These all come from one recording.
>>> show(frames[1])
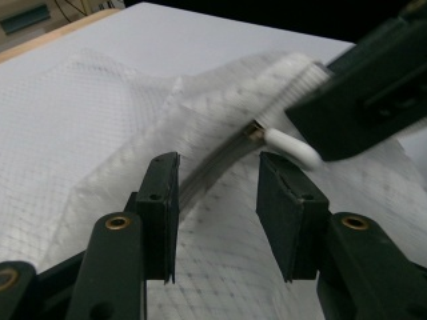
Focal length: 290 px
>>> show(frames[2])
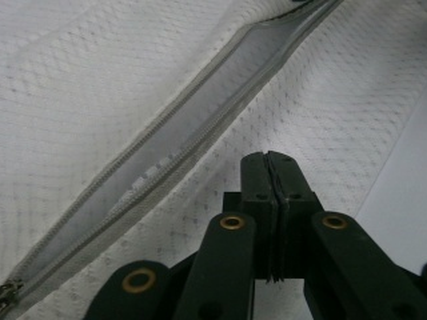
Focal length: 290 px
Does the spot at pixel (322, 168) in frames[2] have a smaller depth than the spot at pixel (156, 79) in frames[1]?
yep
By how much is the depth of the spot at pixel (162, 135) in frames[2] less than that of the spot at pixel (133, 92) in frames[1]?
13.0 cm
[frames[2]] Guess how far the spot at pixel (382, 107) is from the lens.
about 14.2 cm
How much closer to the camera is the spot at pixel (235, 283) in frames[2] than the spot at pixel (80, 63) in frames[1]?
25.1 cm
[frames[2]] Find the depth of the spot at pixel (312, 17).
about 17.3 cm
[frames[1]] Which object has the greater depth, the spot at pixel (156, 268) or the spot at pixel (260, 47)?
the spot at pixel (260, 47)
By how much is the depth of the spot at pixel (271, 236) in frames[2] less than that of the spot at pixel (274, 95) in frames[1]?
2.1 cm
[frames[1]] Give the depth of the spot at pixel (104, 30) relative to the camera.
about 36.9 cm
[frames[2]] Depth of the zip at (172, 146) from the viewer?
about 11.9 cm
